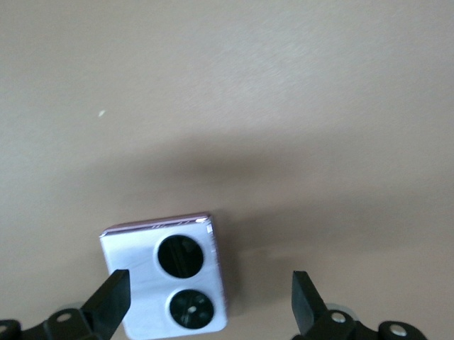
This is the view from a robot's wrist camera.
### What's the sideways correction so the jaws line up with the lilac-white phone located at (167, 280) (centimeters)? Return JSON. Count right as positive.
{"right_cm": -3.2}

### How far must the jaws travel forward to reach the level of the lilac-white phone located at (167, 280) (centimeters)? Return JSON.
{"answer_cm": 2.0}

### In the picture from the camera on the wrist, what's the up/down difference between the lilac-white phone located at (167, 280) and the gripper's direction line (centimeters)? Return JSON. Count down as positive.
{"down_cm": 1.2}

